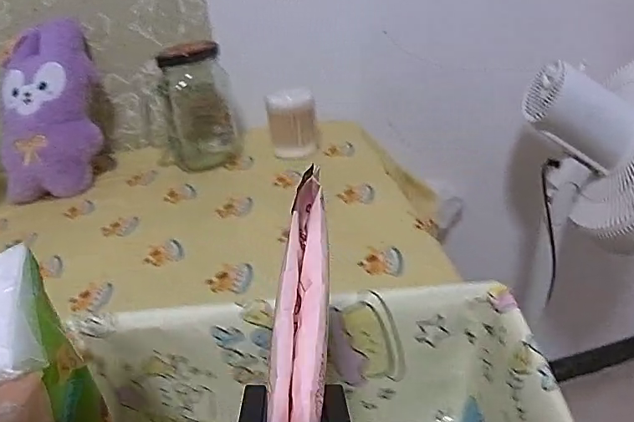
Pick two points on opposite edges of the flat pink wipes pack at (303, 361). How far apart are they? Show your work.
Physical span ≈ 1.1 cm
Edges: (269, 360), (326, 363)
Apparent span = √((326 − 269)² + (363 − 360)²) = 57 px
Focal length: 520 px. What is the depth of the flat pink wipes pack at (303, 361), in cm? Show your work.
Distance from the camera = focal length × physical span / apparent span = 520 × 1.1 / 57 = 10.0 cm
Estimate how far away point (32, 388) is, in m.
0.108
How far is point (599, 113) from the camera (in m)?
0.534
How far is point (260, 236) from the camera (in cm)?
44.9
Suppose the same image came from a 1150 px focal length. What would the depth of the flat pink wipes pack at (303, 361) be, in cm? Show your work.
Distance from the camera = focal length × physical span / apparent span = 1150 × 1.1 / 57 = 22.2 cm
